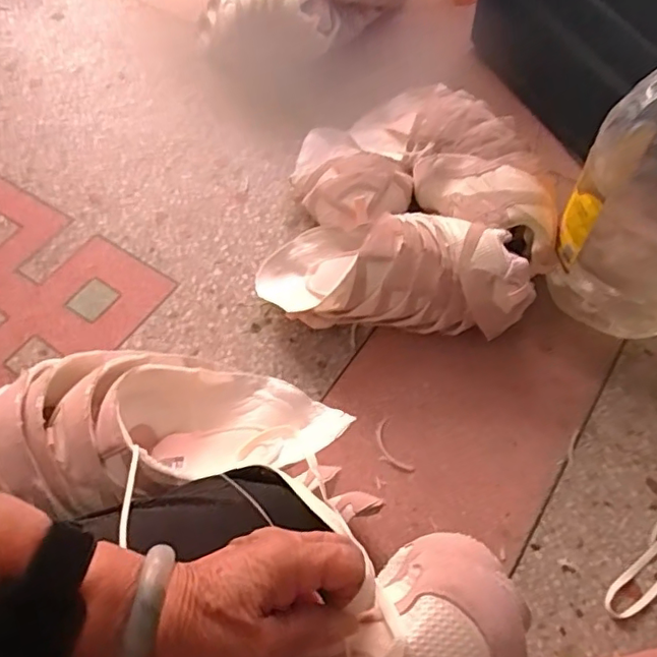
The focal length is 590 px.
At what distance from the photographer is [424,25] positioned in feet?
3.876

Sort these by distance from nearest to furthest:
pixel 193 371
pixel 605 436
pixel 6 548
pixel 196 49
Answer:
pixel 6 548 < pixel 193 371 < pixel 605 436 < pixel 196 49

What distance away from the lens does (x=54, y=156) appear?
3.477 ft

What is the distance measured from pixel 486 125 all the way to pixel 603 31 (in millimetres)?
206

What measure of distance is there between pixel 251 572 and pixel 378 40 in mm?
1127

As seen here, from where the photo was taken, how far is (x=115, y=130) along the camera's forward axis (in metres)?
1.085

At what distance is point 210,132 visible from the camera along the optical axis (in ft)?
3.493

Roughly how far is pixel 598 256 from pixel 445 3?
2.422 feet

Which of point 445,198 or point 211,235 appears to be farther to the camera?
point 211,235

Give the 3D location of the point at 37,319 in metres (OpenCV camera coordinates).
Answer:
(-0.435, -0.013, 0.877)

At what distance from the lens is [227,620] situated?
25.5 cm

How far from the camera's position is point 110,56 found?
118.7 cm

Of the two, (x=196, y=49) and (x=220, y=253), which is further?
(x=196, y=49)

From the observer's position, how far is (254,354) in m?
0.839

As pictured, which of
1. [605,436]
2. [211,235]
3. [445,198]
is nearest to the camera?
[605,436]

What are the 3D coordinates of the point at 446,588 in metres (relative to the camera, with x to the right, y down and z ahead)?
(0.064, 0.140, 0.318)

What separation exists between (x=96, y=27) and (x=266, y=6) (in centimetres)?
44.2

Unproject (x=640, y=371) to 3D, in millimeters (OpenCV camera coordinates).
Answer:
(421, 58, 794)

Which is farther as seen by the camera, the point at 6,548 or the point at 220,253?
the point at 220,253

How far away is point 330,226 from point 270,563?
2.108 ft

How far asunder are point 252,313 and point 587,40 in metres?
0.644

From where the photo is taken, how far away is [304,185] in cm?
90.6

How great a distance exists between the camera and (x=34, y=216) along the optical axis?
0.983 meters
